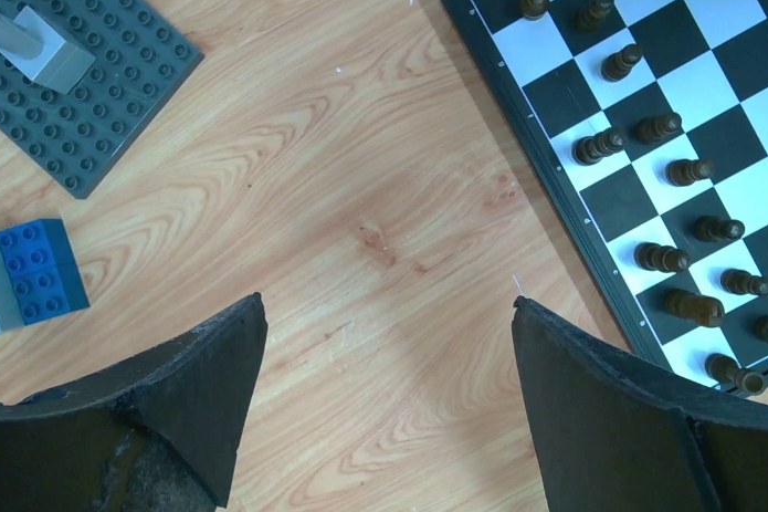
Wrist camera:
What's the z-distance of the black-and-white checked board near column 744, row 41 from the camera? about 10.8 inches
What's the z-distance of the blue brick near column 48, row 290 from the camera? about 12.1 inches
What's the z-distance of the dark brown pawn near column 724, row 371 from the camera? about 10.8 inches
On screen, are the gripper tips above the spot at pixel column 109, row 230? no
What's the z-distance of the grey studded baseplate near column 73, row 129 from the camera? about 12.3 inches
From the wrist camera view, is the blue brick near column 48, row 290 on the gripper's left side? yes
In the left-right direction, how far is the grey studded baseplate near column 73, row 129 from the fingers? left by 8.3 inches
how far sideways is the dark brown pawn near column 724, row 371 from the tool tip right by 7.6 inches
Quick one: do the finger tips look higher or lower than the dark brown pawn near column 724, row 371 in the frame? higher
